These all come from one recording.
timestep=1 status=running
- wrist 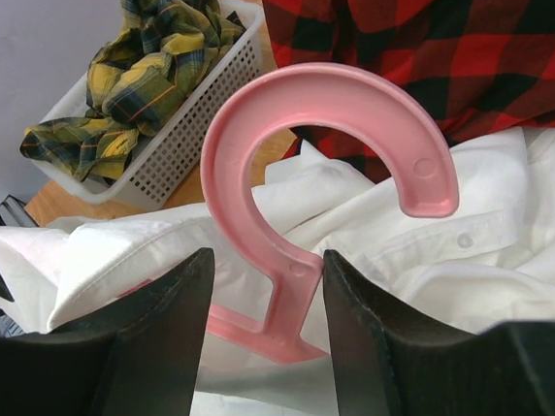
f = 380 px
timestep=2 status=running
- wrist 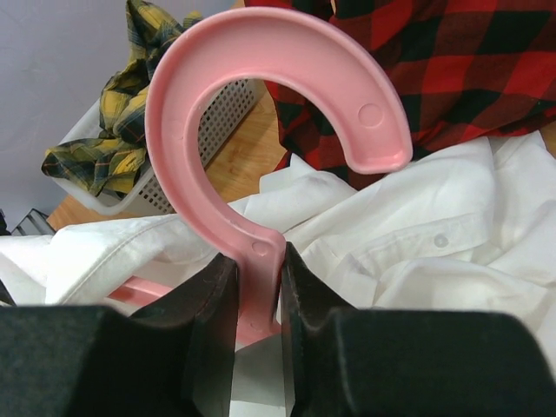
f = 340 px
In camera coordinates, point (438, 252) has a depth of 31.6 centimetres.
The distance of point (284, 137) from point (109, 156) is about 25.0 centimetres.
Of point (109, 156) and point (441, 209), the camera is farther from point (109, 156).
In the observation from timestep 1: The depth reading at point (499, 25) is 30.1 centimetres.
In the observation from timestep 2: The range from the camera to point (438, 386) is 3.0 centimetres.
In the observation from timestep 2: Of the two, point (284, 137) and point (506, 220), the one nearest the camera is point (506, 220).
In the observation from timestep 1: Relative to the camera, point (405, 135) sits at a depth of 10.4 centimetres.
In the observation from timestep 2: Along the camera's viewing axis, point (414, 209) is 35.0 centimetres out.
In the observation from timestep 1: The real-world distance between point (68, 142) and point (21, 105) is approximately 23.4 centimetres.
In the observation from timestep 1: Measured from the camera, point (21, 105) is 66.8 centimetres away.
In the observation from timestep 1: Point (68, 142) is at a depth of 52.5 centimetres.
